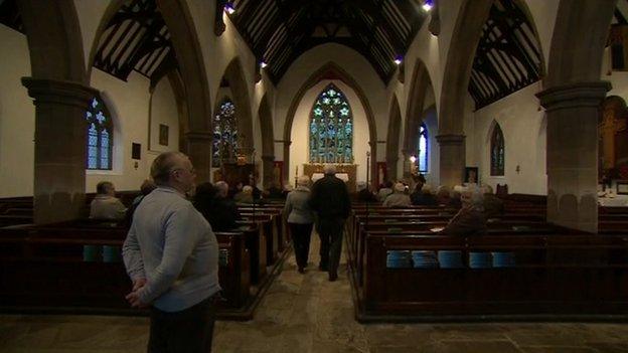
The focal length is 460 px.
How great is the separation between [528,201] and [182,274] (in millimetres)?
12947

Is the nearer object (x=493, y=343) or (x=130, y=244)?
(x=130, y=244)

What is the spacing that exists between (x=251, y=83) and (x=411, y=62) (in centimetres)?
543

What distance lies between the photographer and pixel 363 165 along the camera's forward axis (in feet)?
74.9

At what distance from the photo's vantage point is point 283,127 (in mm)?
21953

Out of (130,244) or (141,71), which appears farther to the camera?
(141,71)

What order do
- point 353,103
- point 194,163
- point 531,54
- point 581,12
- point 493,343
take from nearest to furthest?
point 493,343 → point 581,12 → point 194,163 → point 531,54 → point 353,103

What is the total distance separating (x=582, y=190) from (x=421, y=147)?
17.6m

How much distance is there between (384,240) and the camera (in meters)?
4.32

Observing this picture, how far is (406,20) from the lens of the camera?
14.5 meters

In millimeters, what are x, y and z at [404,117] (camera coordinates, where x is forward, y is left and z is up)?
(16266, -3153, 2079)

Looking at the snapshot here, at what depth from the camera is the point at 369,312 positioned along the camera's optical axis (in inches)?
171

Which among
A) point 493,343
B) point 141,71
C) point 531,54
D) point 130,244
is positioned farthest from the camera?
point 141,71

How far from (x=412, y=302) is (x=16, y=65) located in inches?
433

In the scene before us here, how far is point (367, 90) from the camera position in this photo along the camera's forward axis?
22.1 meters

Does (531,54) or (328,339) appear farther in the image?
(531,54)

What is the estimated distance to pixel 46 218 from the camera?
6051 millimetres

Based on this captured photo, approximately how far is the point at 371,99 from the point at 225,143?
7.34 meters

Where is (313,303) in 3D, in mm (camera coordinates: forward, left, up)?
(4852, 5, -1324)

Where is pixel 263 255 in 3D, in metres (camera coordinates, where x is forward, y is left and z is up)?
(5.85, 0.64, -1.00)

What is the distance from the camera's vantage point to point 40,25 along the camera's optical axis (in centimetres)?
589

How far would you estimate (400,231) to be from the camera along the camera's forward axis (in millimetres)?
5098

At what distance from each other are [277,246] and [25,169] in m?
7.62
